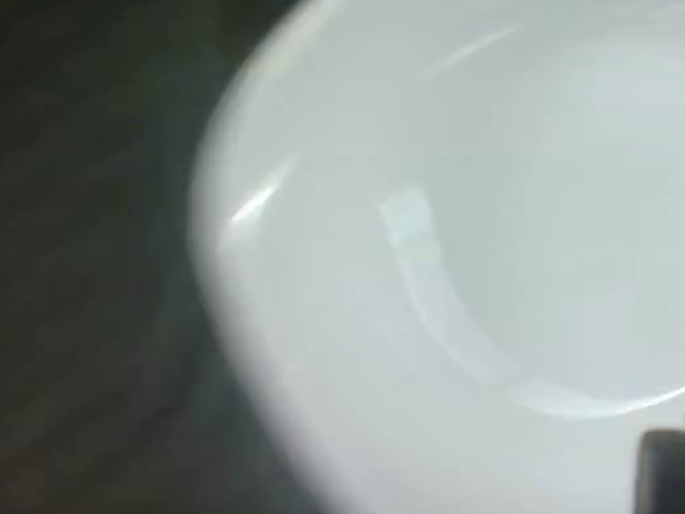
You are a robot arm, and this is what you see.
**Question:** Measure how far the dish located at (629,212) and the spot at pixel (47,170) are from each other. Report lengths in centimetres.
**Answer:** ~12.1 cm

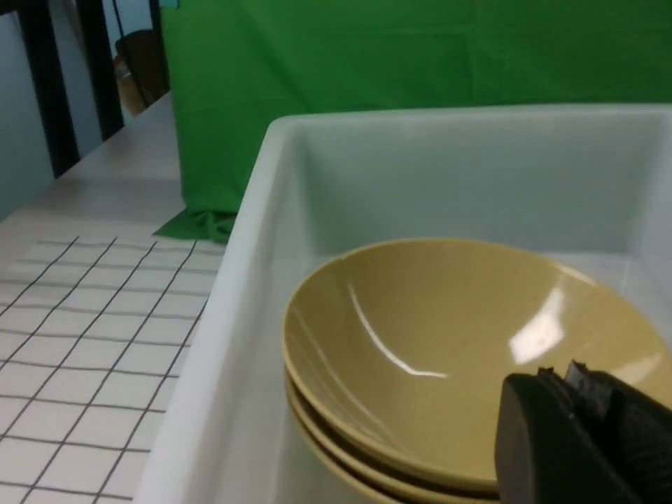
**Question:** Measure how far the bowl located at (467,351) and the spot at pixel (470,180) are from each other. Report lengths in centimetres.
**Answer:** ~25.8 cm

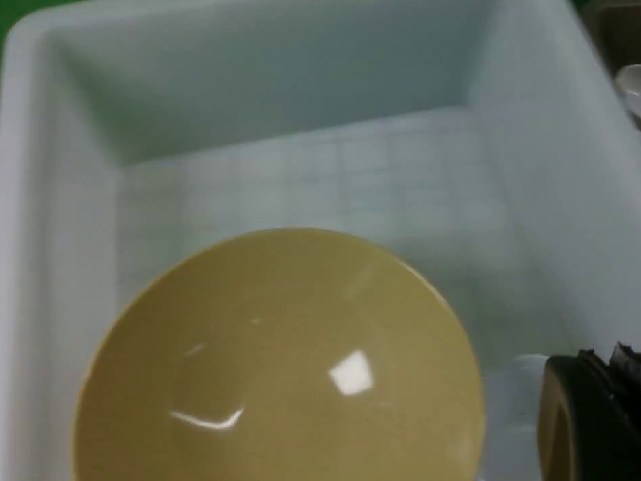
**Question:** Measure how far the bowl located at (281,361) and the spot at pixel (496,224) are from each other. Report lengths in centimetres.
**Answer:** ~23.3 cm

